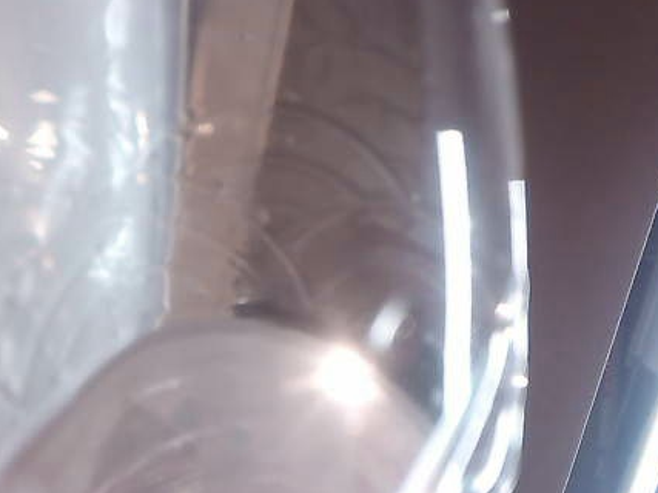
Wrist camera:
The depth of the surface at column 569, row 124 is 21.0 inches.
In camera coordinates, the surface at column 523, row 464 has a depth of 22.0 inches.
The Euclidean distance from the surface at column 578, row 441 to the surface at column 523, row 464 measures 1.8 inches.
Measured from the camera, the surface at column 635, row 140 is 20.8 inches away.
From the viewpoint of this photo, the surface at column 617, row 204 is 21.0 inches away.
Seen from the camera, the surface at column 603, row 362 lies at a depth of 21.5 inches.
